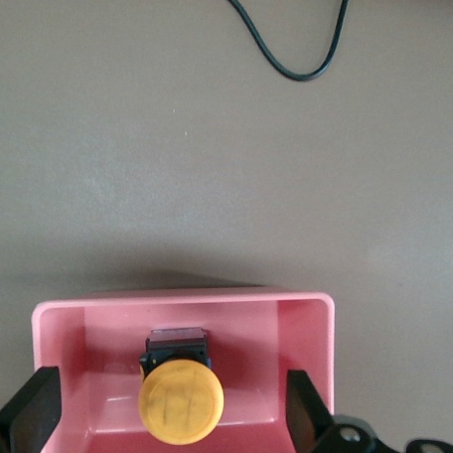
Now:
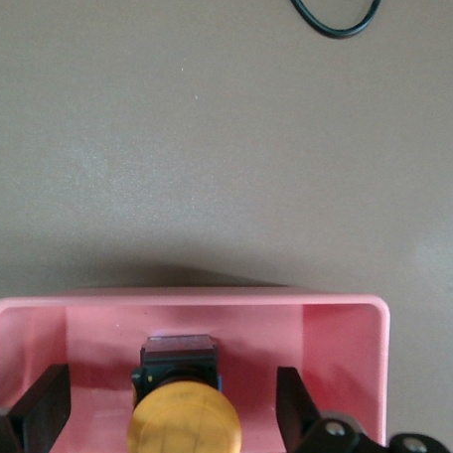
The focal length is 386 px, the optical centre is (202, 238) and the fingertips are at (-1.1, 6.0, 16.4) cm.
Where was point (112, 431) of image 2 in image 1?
[124, 408]
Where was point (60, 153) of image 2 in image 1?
[75, 182]
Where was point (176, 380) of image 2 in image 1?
[174, 359]
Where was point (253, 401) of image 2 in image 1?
[238, 380]
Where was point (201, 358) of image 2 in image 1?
[194, 344]
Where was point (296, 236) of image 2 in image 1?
[271, 244]
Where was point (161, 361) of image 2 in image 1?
[162, 347]
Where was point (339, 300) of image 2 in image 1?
[296, 296]
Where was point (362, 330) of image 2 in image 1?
[316, 319]
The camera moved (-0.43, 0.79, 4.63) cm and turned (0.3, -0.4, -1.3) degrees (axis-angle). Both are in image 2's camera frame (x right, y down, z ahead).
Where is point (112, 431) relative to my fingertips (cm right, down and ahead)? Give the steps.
In image 1: (124, 408)
Lens distortion: small
Without the rotation = (124, 408) rotated by (-0.3, 0.4, 1.3) degrees = (123, 408)
Disparity in y = 408 - 431 = -23 px
Pixels from centre = 408 - 238 = 170 px
Depth = (focal length * move down - pixels from centre * move ahead) / disparity = (386 * 0.79 - 170 * 4.63) / (-23) = (304.94 - 787.1) / (-23) = -482.16 / (-23) = 21.0 cm
Right of the camera = (x - centre x) * depth / focal length = (112 - 202) * 21.0 / 386 = -4.9 cm
Down from the camera = (y - centre y) * depth / focal length = (431 - 238) * 21.0 / 386 = 10.5 cm
Offset = (right, down, depth) - fingertips = (-4.9, 10.5, 21.0) - (-1.1, 6.0, 16.4) = (-3.8, 4.5, 4.6) cm
Between the fingers? no
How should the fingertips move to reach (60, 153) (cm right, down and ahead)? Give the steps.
In image 1: (75, 182)
Lens distortion: small
Without the rotation = (75, 182) rotated by (-0.3, 0.4, 1.3) degrees = (79, 181)
Disparity in y = 181 - 153 = 28 px
Pixels from centre = 181 - 238 = -57 px
Depth = (focal length * move down - pixels from centre * move ahead) / disparity = (386 * 0.79 - (-57) * 4.63) / 28 = (304.94 - (-263.91)) / 28 = 568.85 / 28 = 20.3 cm
Right of the camera = (x - centre x) * depth / focal length = (60 - 202) * 20.3 / 386 = -7.5 cm
Down from the camera = (y - centre y) * depth / focal length = (153 - 238) * 20.3 / 386 = -4.5 cm
Offset = (right, down, depth) - fingertips = (-7.5, -4.5, 20.3) - (-1.1, 6.0, 16.4) = (-6.4, -10.5, 3.9) cm
Between the fingers? no
